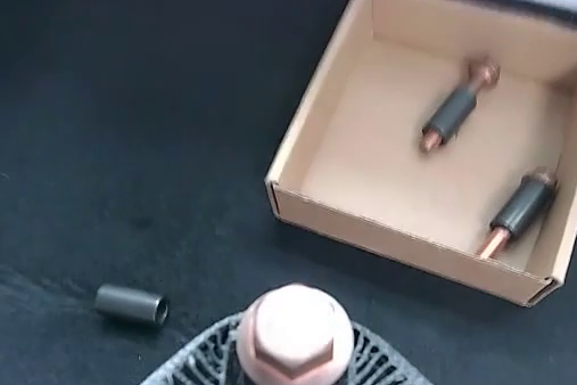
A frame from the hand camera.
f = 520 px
Q1. left or right: which way does the copper bolt go to reach the box at pixel (x=402, y=236)?
A1. Right.

Q2. Does the copper bolt measure less than 1 cm in width?
A2. No.

Q3. compared to the copper bolt, is the box at pixel (x=402, y=236) closer to or farther from the camera?
A3. Farther.

Q4. On the screen, to get to the box at pixel (x=402, y=236), which vertical direction does the copper bolt need to take?
A4. Up.

